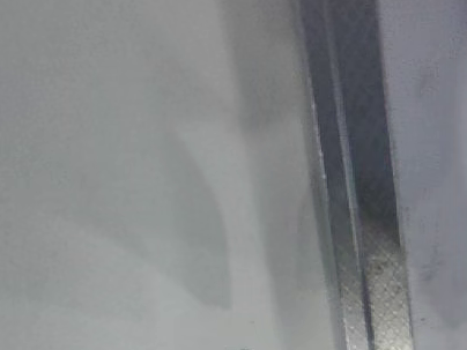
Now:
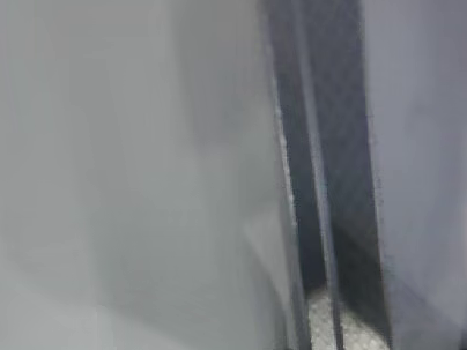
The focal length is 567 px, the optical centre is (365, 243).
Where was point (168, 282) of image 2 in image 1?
[215, 252]
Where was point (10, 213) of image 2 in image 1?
[86, 193]
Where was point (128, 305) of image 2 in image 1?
[182, 272]
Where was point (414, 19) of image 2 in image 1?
[419, 23]
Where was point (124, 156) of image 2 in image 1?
[180, 144]
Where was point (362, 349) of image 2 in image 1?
[381, 307]
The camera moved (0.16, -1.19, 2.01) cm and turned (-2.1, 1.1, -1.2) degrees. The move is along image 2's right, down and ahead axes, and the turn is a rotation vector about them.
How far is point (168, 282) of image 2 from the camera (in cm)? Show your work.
In image 1: (215, 252)
Lens distortion: small
With the camera's turn undone = (215, 252) rotated by (2.1, -1.1, 1.2) degrees = (203, 228)
Disparity in y = 228 − 282 = -54 px
Pixels from centre = 228 − 243 = -15 px
Depth = (focal length × move down − pixels from centre × move ahead) / disparity = (567 × (-1.19) − (-15) × 2.01) / (-54) = (-674.73 − (-30.15)) / (-54) = -644.58 / (-54) = 11.9 cm
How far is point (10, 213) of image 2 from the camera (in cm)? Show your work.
In image 1: (86, 193)
Lens distortion: too large to triangulate
Depth ≈ 11.1 cm
